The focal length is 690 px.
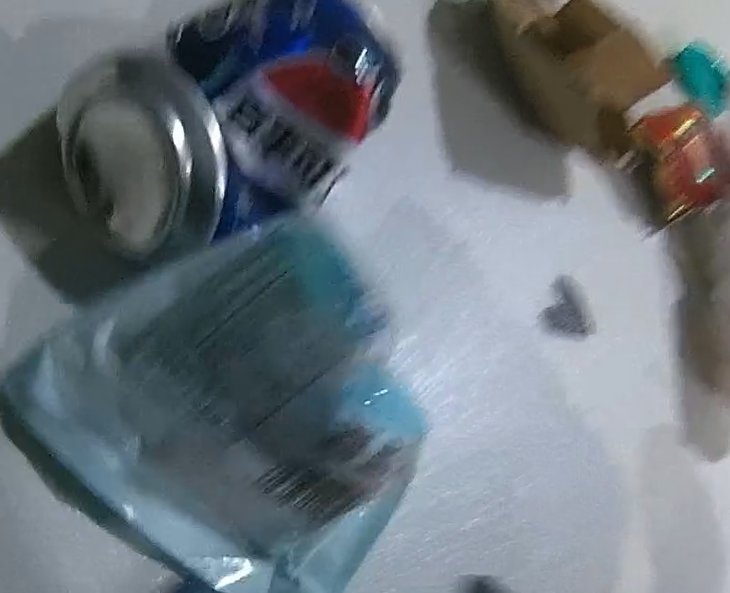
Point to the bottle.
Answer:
(217, 395)

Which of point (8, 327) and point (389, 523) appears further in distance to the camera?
point (389, 523)

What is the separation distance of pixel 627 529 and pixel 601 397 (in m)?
0.055

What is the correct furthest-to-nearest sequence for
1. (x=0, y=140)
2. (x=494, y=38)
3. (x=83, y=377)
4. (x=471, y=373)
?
(x=494, y=38) → (x=471, y=373) → (x=0, y=140) → (x=83, y=377)

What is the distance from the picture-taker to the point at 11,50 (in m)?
0.218

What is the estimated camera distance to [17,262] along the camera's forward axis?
0.192m

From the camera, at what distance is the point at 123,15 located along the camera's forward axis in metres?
0.243

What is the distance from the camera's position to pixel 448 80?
0.298 meters

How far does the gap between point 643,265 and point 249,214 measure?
0.650ft

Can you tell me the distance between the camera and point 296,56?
0.682 feet

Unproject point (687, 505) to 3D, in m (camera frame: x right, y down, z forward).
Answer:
(0.143, 0.086, 0.268)

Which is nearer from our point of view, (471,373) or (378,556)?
(378,556)

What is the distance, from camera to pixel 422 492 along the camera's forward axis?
21.9 centimetres

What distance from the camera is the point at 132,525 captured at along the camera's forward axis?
0.171 metres

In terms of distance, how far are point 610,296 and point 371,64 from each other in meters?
0.150

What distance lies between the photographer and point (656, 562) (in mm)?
250

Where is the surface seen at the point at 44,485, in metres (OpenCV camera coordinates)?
(-0.090, 0.050, 0.172)

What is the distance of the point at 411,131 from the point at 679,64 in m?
0.227
